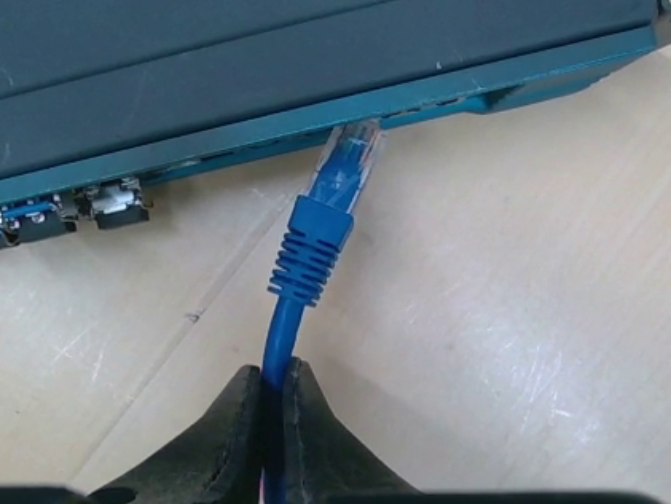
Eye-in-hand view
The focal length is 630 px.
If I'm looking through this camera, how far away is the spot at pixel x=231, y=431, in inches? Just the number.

3.8

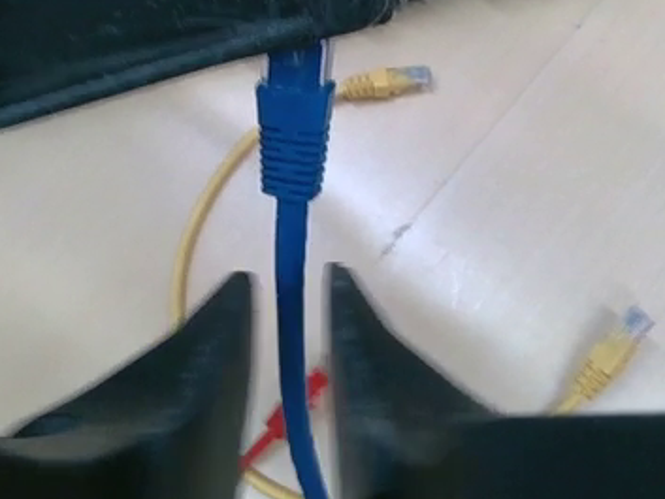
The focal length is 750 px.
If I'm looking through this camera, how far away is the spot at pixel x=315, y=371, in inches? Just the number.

14.0

